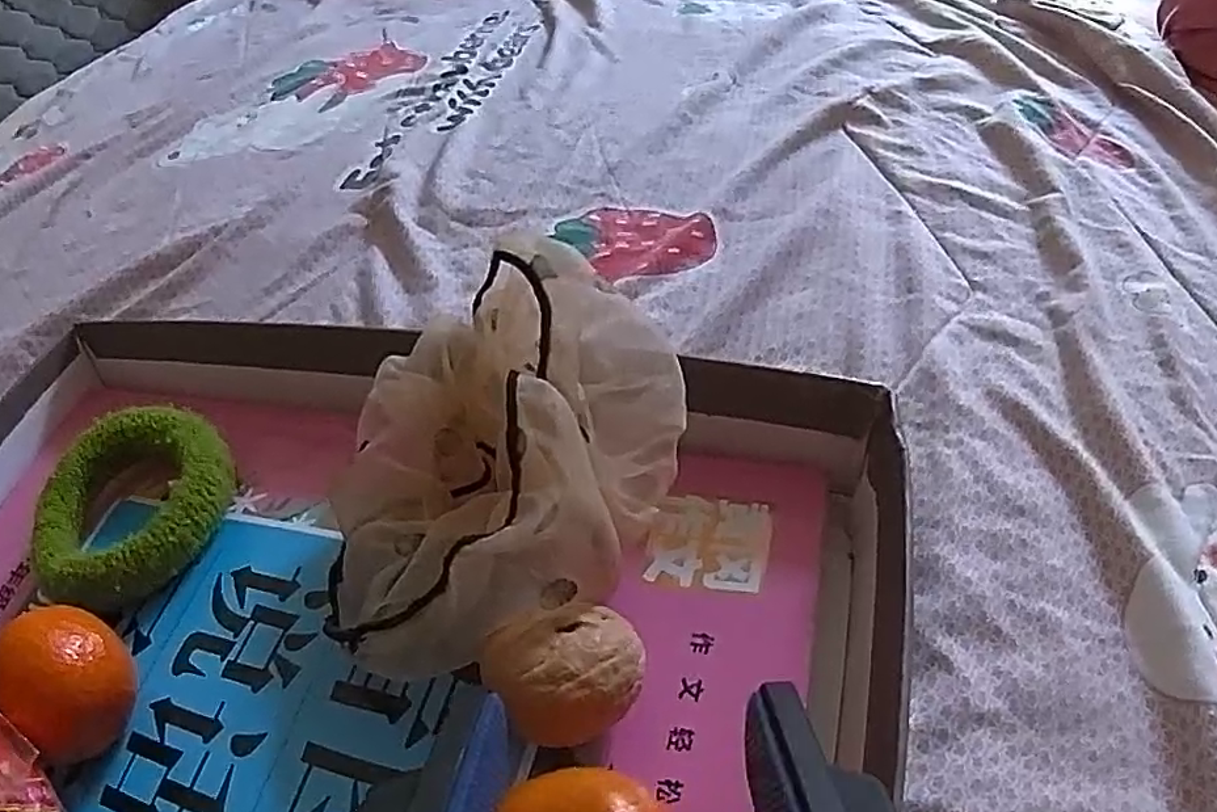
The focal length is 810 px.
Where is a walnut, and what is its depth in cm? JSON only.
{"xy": [564, 676], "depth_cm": 15.7}
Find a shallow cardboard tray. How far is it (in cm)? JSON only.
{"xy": [883, 503], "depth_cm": 19.1}
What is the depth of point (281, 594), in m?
0.20
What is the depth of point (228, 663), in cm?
18.9
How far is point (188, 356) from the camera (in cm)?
25.7
